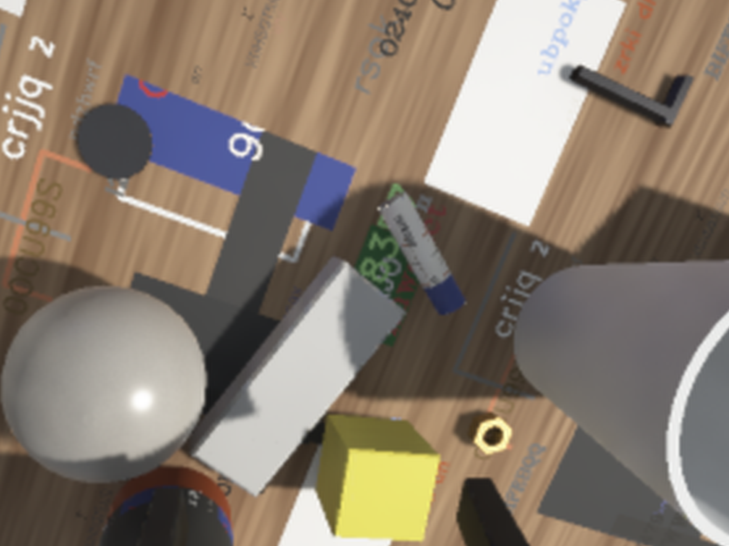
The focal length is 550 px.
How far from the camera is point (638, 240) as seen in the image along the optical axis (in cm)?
22.6

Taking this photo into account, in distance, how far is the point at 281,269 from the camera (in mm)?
189

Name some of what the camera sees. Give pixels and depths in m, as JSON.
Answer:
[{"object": "coin", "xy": [114, 140], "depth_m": 0.166}, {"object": "battery", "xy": [420, 253], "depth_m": 0.192}, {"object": "ball", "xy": [103, 384], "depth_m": 0.124}, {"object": "nut", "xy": [483, 426], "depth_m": 0.211}, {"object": "block", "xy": [295, 376], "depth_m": 0.177}]

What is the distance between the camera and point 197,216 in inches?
7.03

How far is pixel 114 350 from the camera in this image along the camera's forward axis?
127 mm

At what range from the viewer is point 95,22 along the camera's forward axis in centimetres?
16.3
